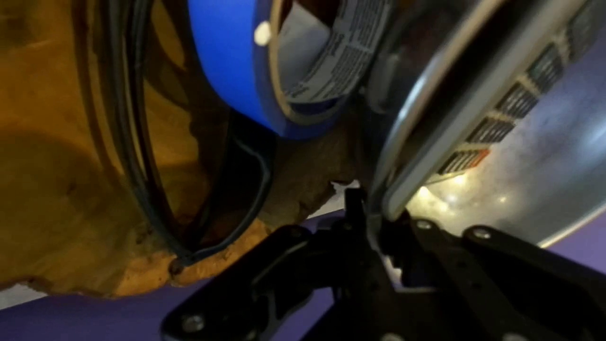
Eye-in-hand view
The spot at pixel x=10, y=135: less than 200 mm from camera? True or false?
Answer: true
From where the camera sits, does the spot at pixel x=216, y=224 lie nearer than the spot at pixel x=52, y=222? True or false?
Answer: false
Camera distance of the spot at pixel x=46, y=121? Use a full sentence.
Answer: The spot at pixel x=46, y=121 appears at a camera distance of 116 mm.
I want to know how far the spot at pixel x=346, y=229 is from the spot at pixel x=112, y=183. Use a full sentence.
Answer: Measured point to point, the spot at pixel x=346, y=229 and the spot at pixel x=112, y=183 are 94 mm apart.
